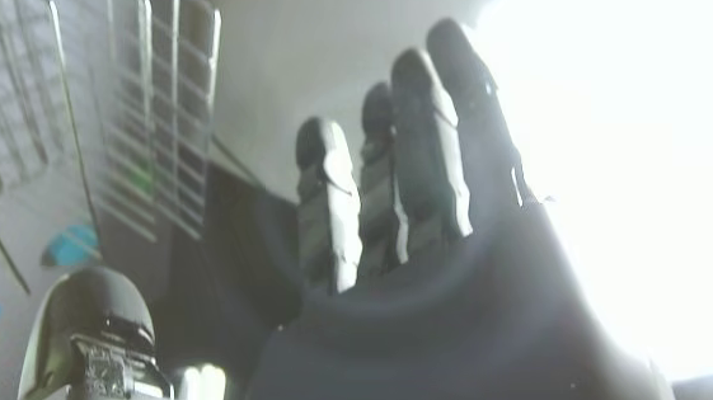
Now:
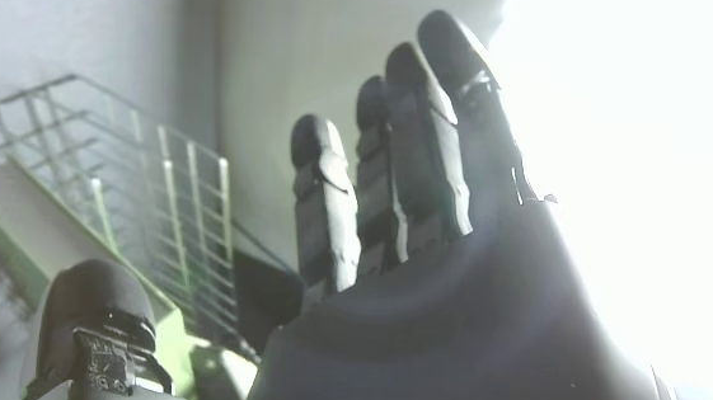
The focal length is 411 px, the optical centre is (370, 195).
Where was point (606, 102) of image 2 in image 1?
[632, 41]
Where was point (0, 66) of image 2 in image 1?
out of view
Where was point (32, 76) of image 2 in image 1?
out of view
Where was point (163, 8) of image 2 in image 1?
out of view
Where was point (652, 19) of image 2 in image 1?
out of view
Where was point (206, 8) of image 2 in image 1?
out of view
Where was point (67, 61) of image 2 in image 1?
out of view
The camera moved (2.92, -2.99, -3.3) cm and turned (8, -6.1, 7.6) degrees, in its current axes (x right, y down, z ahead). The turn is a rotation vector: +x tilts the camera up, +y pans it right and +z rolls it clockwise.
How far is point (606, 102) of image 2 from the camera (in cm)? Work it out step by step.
In image 1: (632, 41)
Lens distortion: small
Without the rotation = (632, 41) rotated by (-8, 6.1, -7.6) degrees = (663, 58)
Shift in x = 663 - 606 = 57 px
Pixels from centre = 663 - 370 = 293 px
Depth = (focal length * move right - pixels from centre * move ahead) / shift = (411 * 2.92 - 293 * (-3.3)) / 57 = (1200.12 - (-966.9)) / 57 = 2167.02 / 57 = 38.0 cm
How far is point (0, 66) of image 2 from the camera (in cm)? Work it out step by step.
In image 1: out of view, so can't triangulate
Depth: about 25.4 cm
